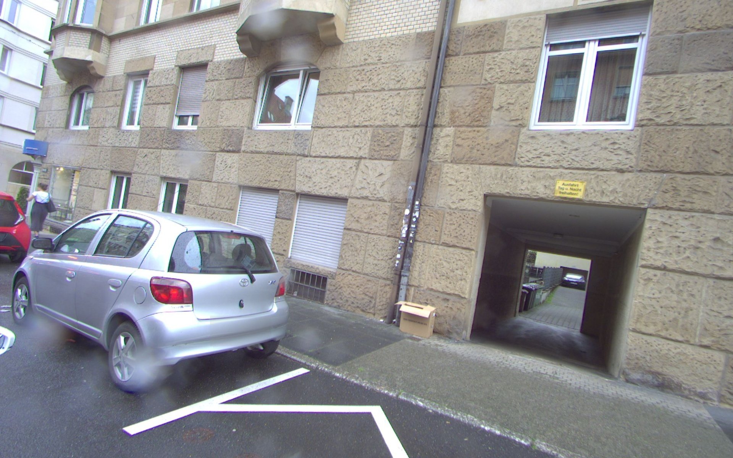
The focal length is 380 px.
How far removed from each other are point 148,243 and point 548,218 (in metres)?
7.12

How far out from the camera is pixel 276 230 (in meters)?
8.46

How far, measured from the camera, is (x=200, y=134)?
10.2 m

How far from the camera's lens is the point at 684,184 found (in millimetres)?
4881

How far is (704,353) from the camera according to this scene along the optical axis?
4.66 metres

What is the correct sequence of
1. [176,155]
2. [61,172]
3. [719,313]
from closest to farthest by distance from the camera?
[719,313], [176,155], [61,172]

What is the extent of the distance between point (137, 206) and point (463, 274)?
10.2 metres

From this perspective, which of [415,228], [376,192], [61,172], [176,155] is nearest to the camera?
[415,228]

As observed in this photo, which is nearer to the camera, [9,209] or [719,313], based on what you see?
[719,313]

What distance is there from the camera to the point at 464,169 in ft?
20.9

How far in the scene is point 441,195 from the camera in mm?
6562

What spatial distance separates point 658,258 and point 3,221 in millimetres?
11639

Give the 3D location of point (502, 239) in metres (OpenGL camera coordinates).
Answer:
(3.84, 0.01, -10.74)

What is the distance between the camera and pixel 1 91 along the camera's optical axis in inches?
1005

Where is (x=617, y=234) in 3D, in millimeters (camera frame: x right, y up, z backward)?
(5641, 94, -8513)

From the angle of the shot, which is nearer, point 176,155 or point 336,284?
point 336,284

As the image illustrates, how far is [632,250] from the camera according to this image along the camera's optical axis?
21.4 ft

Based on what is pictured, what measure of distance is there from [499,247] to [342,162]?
207 inches

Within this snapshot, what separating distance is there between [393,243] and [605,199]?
3370mm

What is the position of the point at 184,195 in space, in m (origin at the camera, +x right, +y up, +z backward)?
(-5.91, 1.36, -12.11)

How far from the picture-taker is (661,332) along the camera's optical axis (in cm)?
489

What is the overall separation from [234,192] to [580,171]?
24.3 ft

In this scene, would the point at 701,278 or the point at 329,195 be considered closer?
the point at 701,278
